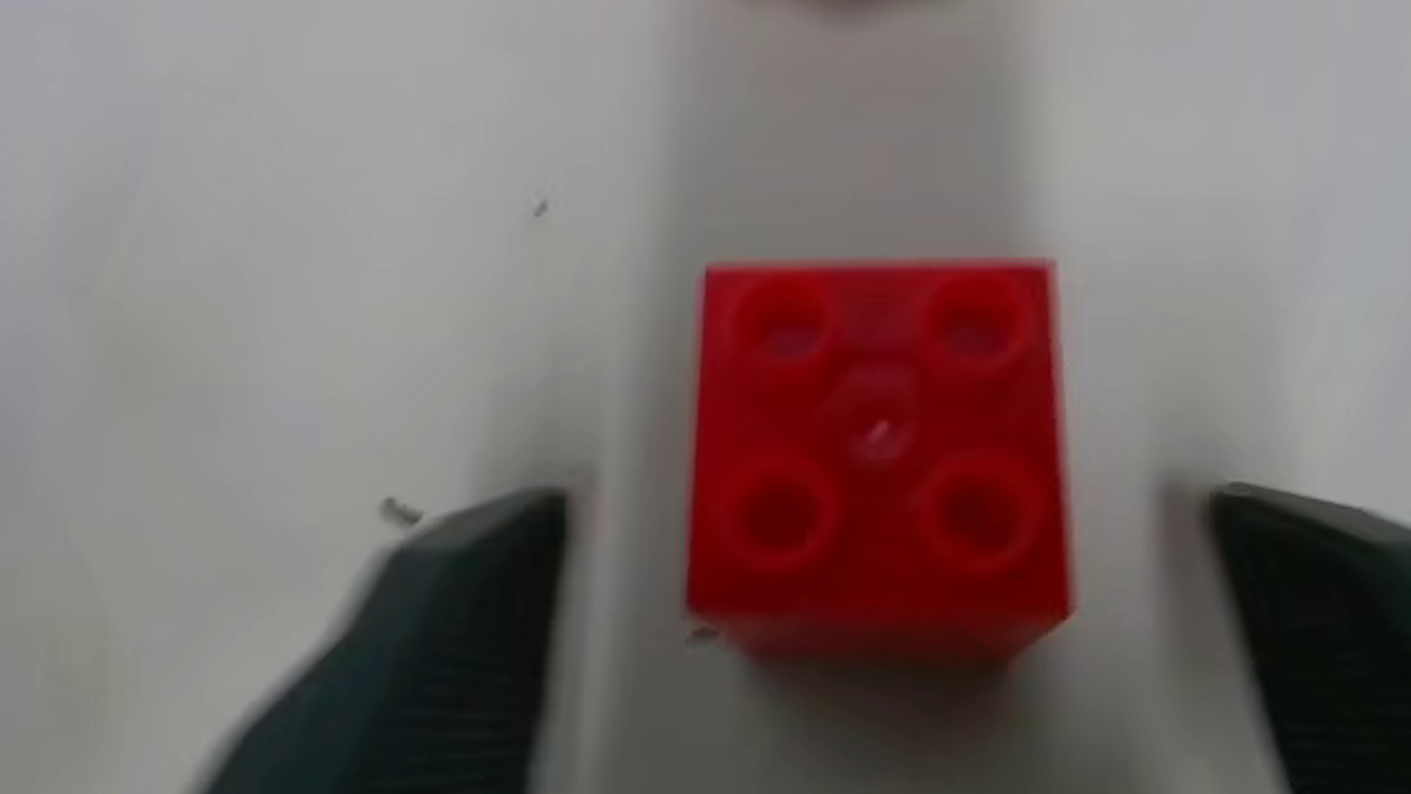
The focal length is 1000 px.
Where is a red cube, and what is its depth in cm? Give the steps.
Location: (875, 517)
Opposite edges: (696, 461), (1062, 461)
Size in pixels = 1062 - 696 = 366 px
Real size: about 3.0 cm
Distance from the camera = focal length * real size / size in pixels = 1000 * 3.0 / 366 = 8.2 cm
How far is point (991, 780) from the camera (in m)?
0.096
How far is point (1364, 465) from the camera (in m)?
0.103
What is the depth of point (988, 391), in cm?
8.2
